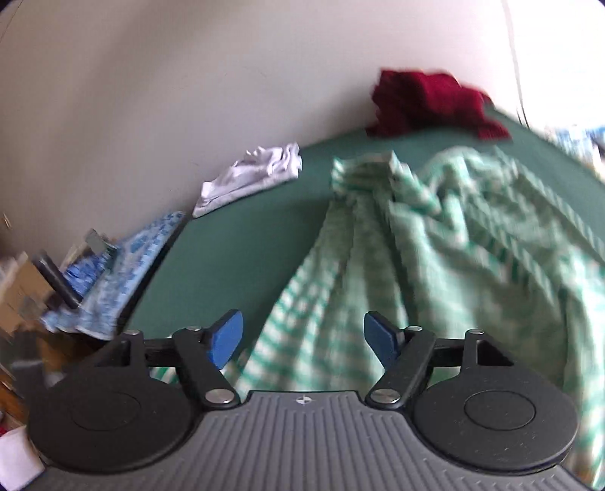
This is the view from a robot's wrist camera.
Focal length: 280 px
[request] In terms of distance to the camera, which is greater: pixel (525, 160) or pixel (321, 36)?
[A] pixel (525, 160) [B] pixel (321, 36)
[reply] B
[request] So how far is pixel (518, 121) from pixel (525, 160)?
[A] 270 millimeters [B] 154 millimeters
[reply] B
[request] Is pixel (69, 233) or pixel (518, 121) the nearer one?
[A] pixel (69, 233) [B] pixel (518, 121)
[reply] B
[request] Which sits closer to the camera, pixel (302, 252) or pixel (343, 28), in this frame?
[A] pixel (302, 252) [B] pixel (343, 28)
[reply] A
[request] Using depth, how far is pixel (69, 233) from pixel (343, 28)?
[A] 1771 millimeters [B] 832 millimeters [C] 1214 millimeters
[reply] C
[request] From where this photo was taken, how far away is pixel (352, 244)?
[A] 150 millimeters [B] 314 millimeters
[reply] B
